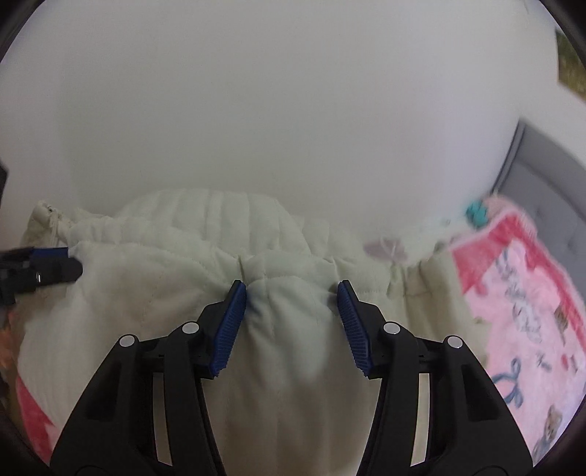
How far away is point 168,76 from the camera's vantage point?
0.704 ft

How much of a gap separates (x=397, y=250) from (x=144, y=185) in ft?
2.03

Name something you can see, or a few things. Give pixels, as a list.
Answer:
- pink patterned blanket (520,293)

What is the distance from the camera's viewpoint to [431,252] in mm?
593

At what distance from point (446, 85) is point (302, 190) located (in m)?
0.48

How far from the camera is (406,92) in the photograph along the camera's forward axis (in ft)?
1.19

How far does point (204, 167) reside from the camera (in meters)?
0.32

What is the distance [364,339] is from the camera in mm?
75

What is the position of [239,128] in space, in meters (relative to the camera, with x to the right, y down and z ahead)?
(-0.076, -0.154, 0.306)

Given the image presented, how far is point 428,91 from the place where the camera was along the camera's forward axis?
377mm

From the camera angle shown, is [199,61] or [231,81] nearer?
[199,61]

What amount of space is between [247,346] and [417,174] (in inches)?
23.61

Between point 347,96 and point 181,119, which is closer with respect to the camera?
point 181,119

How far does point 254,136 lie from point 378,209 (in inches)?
14.56

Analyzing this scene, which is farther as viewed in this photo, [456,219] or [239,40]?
[456,219]

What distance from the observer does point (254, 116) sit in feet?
1.00

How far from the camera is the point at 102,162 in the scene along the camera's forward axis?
23.7cm

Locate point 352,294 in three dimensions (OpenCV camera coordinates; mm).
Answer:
(31, 31, 107)
